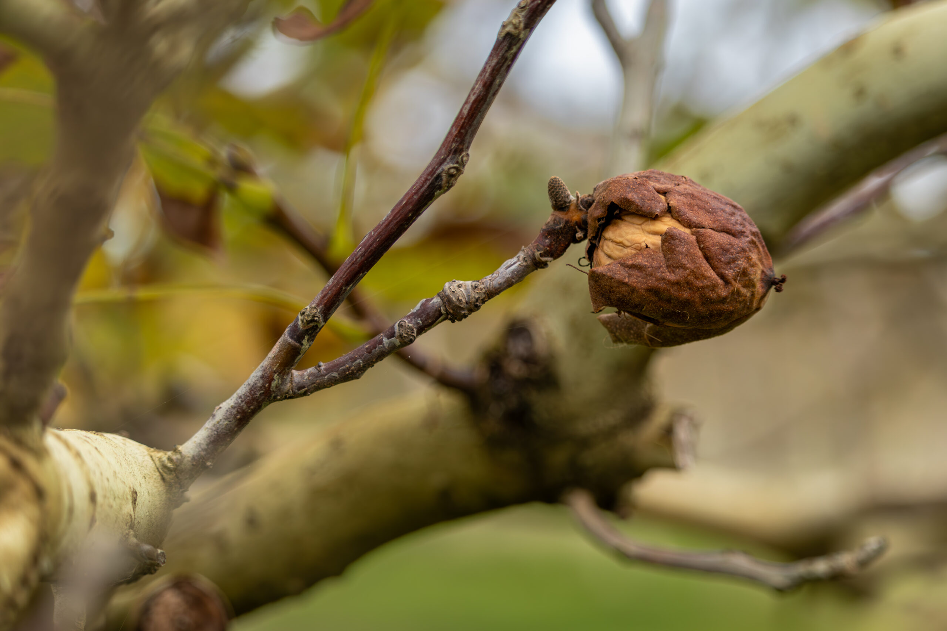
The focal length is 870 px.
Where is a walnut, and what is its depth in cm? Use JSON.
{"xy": [672, 259], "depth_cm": 18.7}
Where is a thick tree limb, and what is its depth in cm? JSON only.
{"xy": [379, 494], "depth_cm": 33.4}
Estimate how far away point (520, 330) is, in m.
0.314
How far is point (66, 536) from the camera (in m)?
0.162
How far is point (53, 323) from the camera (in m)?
0.153
